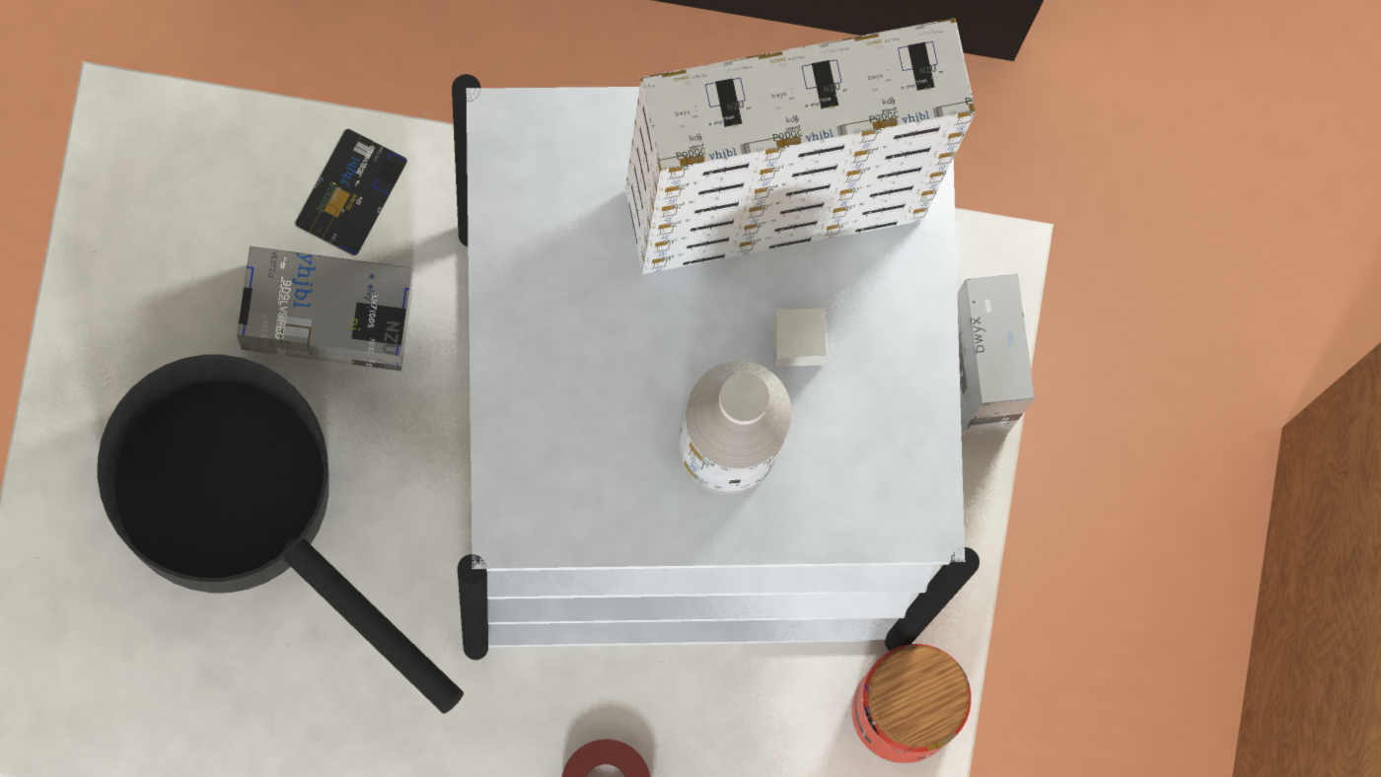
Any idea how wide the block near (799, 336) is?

About 0.1 feet.

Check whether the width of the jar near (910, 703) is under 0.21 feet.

No.

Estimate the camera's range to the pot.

About 11.2 feet.

